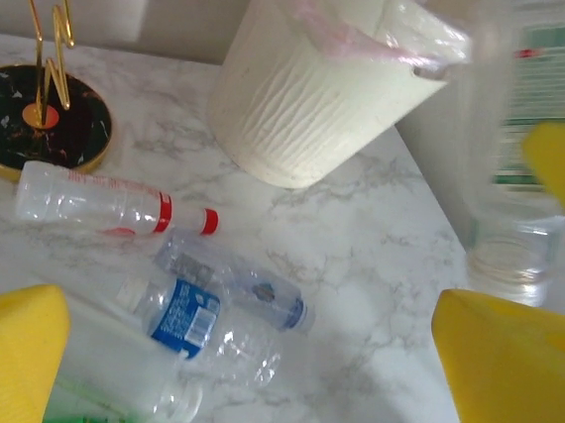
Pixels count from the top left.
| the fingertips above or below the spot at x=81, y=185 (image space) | Below. |
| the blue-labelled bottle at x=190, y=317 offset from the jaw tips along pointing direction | 7 in. |
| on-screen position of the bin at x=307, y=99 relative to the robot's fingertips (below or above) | Above. |
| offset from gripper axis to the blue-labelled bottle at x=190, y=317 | 2 in to the left; 8 in down. |
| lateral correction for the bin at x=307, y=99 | Right. |
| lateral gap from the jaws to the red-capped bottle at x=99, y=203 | 6 in to the left. |
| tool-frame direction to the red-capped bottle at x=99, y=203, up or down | Down. |
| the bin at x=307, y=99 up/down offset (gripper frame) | 2 in down. |
